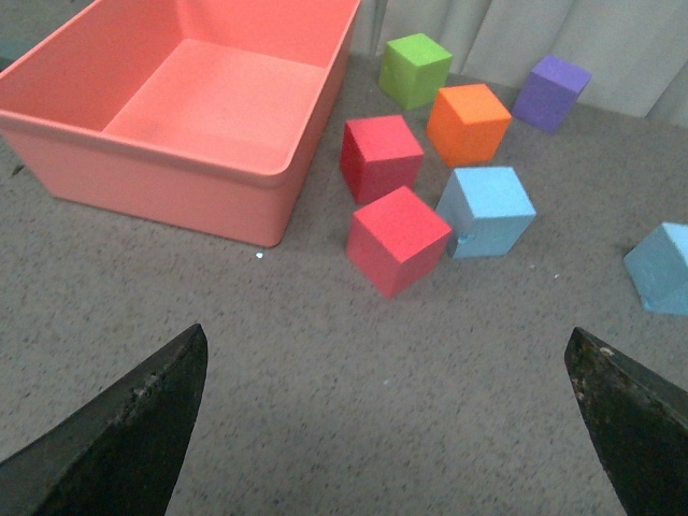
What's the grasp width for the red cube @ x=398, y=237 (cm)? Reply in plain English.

My estimate is 7.8 centimetres.

